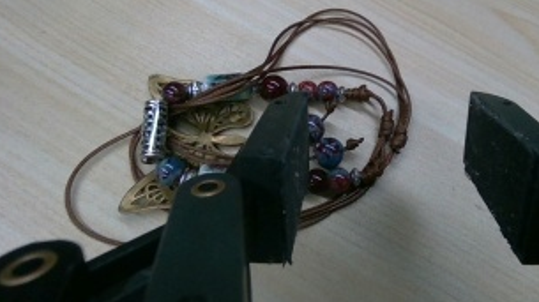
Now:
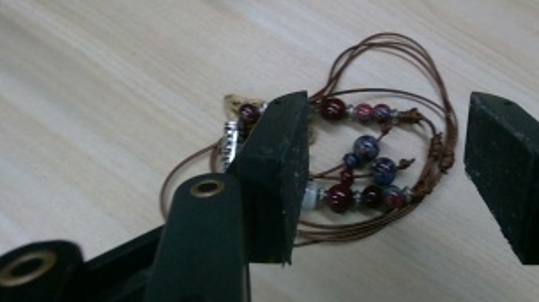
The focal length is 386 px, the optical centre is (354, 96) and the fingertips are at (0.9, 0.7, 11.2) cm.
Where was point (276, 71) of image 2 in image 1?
[211, 50]
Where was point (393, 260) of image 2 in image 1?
[340, 251]
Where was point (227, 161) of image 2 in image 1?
[146, 146]
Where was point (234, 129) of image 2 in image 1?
[155, 109]
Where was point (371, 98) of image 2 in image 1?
[316, 75]
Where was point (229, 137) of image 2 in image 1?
[150, 118]
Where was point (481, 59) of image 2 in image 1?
[435, 35]
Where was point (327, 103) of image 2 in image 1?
[266, 80]
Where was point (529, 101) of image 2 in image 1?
[486, 78]
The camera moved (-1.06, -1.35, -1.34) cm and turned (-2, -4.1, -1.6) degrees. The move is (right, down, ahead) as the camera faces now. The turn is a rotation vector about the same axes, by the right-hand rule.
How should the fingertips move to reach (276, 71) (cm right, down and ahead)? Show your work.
In image 1: (211, 50)
Lens distortion: small
Corrected for the turn = (211, 50) rotated by (2, 4.1, 1.6) degrees = (243, 34)
Disparity in y = 34 − 71 = -37 px
Pixels from centre = 34 − 96 = -62 px
Depth = (focal length × move down − pixels from centre × move ahead) ÷ disparity = (386 × (-1.35) − (-62) × (-1.34)) ÷ (-37) = (-521.1 − 83.08) ÷ (-37) = -604.18 ÷ (-37) = 16.3 cm
Right of the camera = (x − centre x) × depth ÷ focal length = (276 − 354) × 16.3 ÷ 386 = -3.3 cm
Down from the camera = (y − centre y) × depth ÷ focal length = (71 − 96) × 16.3 ÷ 386 = -1.1 cm
From the fingertips = (right, down, depth) − fingertips = (-3.3, -1.1, 16.3) − (0.9, 0.7, 11.2) = (-4.2, -1.8, 5.1) cm
Between the fingers? no
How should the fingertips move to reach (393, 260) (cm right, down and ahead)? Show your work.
In image 1: (340, 251)
Lens distortion: small
Corrected for the turn = (340, 251) rotated by (2, 4.1, 1.6) degrees = (364, 235)
Disparity in x = 364 − 393 = -29 px
Pixels from centre = 364 − 354 = 10 px
Depth = (focal length × move right − pixels from centre × move ahead) ÷ disparity = (386 × (-1.06) − 10 × (-1.34)) ÷ (-29) = (-409.16 − (-13.4)) ÷ (-29) = -395.76 ÷ (-29) = 13.6 cm
Right of the camera = (x − centre x) × depth ÷ focal length = (393 − 354) × 13.6 ÷ 386 = 1.4 cm
Down from the camera = (y − centre y) × depth ÷ focal length = (260 − 96) × 13.6 ÷ 386 = 5.8 cm
From the fingertips = (right, down, depth) − fingertips = (1.4, 5.8, 13.6) − (0.9, 0.7, 11.2) = (0.5, 5.1, 2.4) cm
Between the fingers? no
